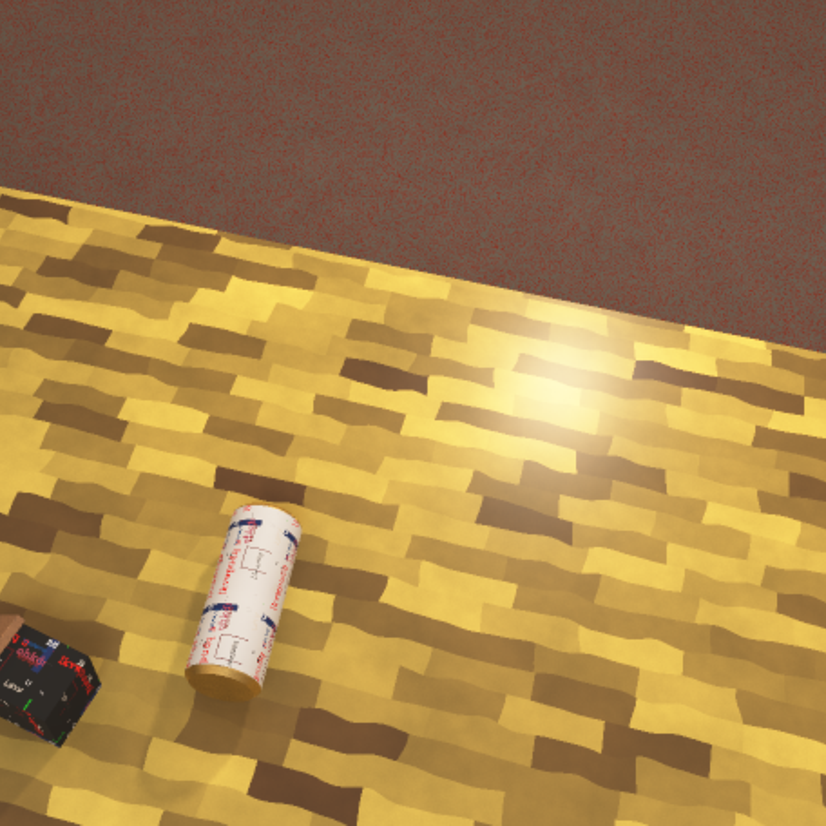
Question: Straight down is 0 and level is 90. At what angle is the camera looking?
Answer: around 37°

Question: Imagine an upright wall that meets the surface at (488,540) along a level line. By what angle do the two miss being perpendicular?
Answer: around 0°

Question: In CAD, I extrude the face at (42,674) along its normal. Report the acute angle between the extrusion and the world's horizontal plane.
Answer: around 90°

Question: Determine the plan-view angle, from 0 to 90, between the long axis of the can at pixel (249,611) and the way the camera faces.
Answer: around 4°

